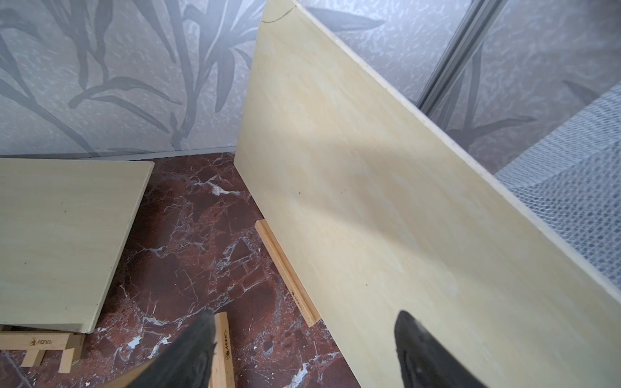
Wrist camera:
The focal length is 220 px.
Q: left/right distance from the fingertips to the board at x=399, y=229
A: It comes to 9.1 cm right.
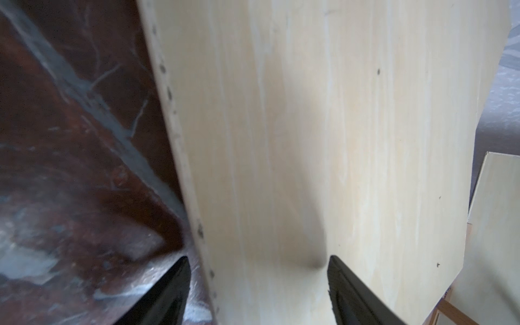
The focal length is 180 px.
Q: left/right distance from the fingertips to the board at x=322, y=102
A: It comes to 2.9 cm right.
